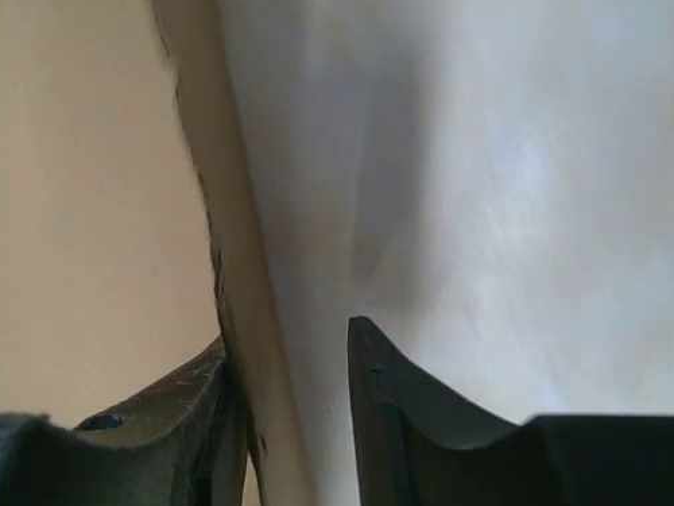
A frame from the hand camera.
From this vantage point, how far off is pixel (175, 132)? Around 15 centimeters.
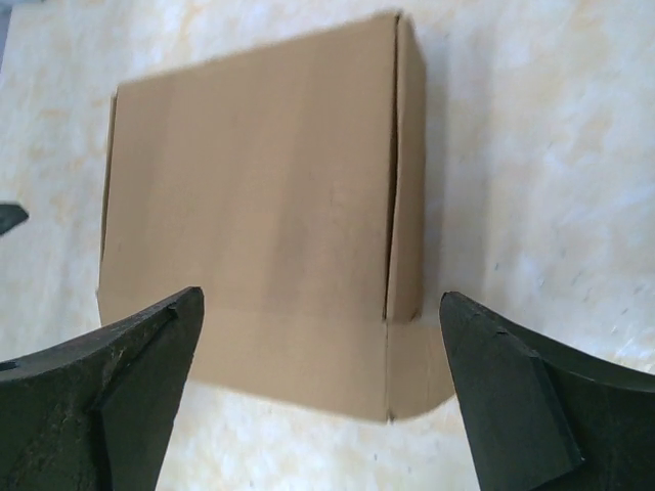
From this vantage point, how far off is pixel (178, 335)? Around 13 centimeters.
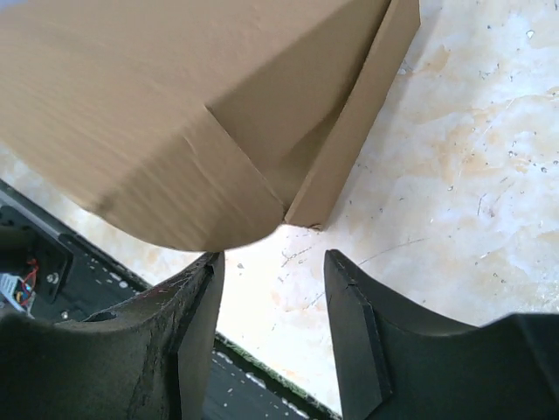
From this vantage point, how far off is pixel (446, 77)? Around 25 centimeters.
